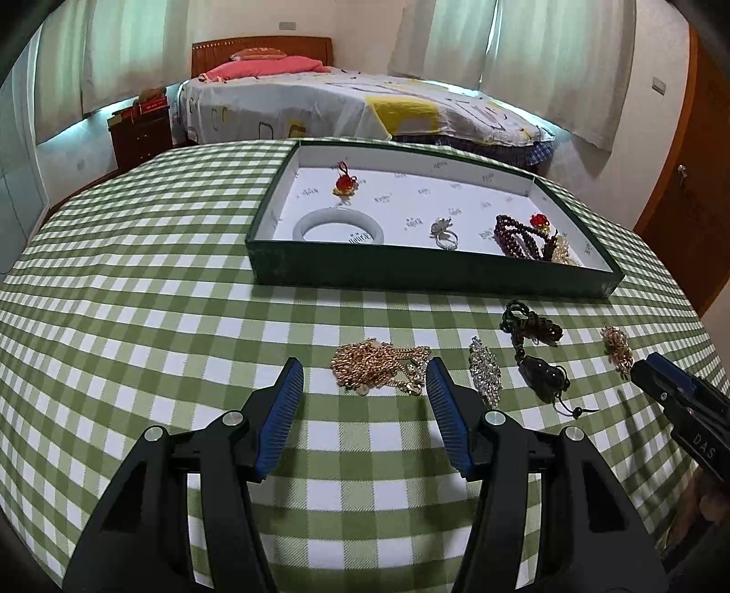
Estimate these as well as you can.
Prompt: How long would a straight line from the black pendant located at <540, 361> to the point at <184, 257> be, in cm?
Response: 25.9 centimeters

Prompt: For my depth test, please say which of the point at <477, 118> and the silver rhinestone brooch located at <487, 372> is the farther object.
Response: the point at <477, 118>

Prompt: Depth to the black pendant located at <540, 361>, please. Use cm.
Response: 14.1 centimeters

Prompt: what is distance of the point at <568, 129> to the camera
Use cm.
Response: 107.6 centimeters

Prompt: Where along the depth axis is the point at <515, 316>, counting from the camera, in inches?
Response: 6.8 inches

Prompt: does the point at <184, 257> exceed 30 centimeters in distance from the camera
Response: no

